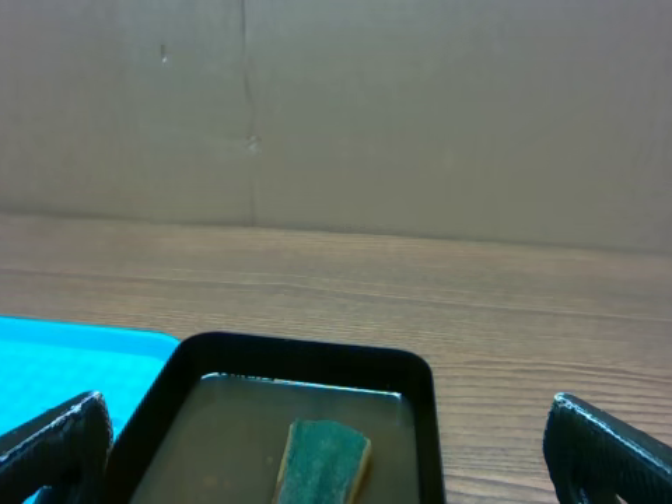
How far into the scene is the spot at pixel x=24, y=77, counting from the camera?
Approximately 0.569 metres.
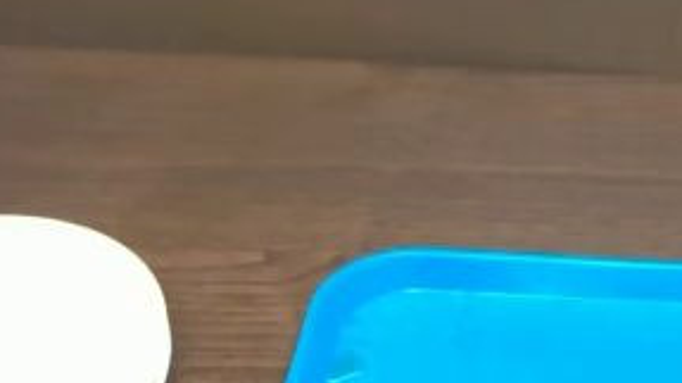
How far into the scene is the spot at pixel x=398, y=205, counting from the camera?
Approximately 0.438 metres.
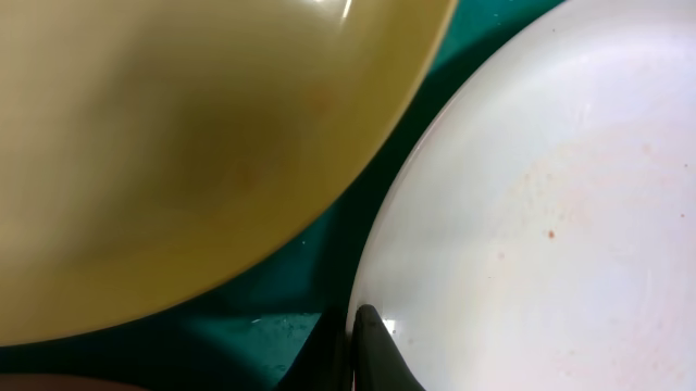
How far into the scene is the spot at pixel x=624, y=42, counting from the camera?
Approximately 0.102 metres.
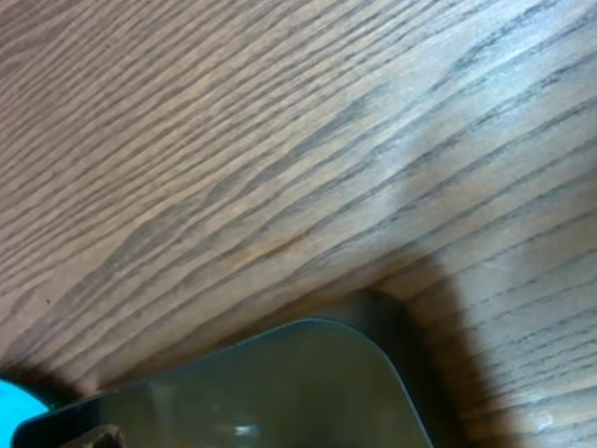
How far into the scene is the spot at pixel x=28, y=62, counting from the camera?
Approximately 0.247 metres.
